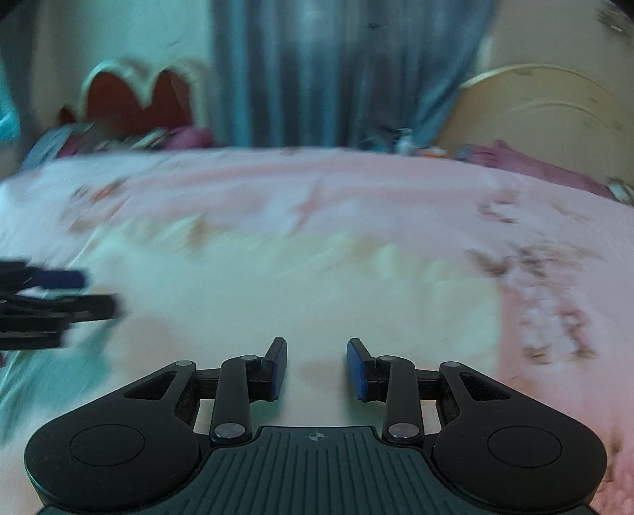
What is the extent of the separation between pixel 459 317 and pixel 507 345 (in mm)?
49

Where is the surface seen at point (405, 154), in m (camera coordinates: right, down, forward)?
(0.407, -0.559, 1.253)

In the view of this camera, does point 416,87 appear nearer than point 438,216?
No

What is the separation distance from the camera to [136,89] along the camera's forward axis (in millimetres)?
1307

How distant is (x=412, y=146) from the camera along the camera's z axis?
1254mm

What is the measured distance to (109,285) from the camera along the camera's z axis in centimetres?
23.0

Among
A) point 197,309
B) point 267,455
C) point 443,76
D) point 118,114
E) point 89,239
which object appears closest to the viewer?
point 267,455

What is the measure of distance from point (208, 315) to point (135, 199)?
0.25 meters

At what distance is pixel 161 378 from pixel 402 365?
0.263 feet

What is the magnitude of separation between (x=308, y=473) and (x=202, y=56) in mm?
1800

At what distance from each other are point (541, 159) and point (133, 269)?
1.84 m

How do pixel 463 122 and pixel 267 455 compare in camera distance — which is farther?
pixel 463 122

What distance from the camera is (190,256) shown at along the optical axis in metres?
0.26

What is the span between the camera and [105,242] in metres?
0.28

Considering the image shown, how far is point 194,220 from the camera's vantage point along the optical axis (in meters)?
0.30

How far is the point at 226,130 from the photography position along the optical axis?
4.757 feet

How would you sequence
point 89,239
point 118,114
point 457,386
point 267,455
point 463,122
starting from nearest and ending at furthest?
point 267,455
point 457,386
point 89,239
point 463,122
point 118,114

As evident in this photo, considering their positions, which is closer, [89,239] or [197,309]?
[197,309]

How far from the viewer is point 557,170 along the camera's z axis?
3.835ft

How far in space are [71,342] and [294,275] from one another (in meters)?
0.21

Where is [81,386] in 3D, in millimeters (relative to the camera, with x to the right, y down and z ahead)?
(-175, 83, 156)

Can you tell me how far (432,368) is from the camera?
0.18m

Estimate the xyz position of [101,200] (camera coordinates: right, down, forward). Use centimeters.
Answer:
(-32.0, -11.0, 34.2)
